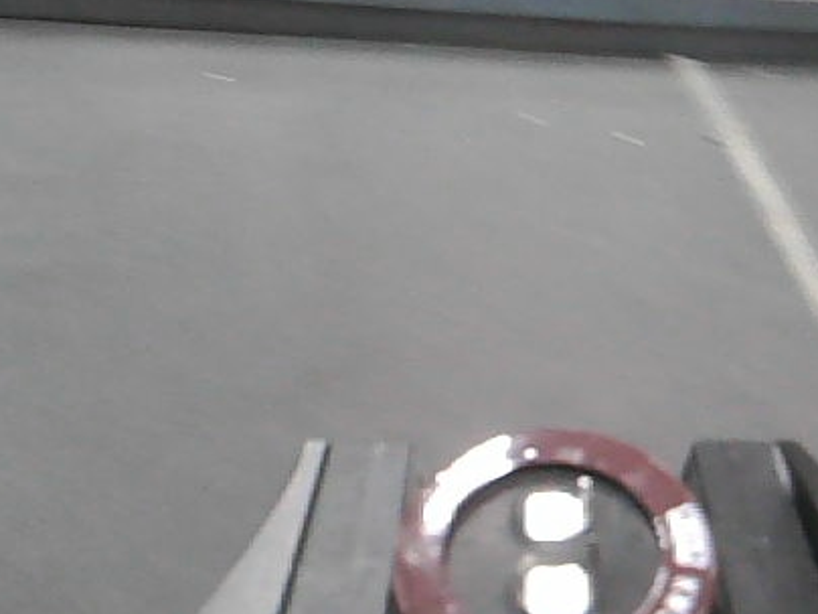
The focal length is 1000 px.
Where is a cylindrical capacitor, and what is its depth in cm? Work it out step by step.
Pixel: (557, 568)
Edge pixels: (395, 595), (713, 595)
Apparent size = 713 − 395 = 318 px
Real size ≈ 2.8 cm
Depth = focal length × real size ÷ apparent size = 1000 × 2.8 ÷ 318 = 8.8 cm
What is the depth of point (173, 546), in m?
0.508
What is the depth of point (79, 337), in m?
0.625
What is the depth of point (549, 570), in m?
0.094
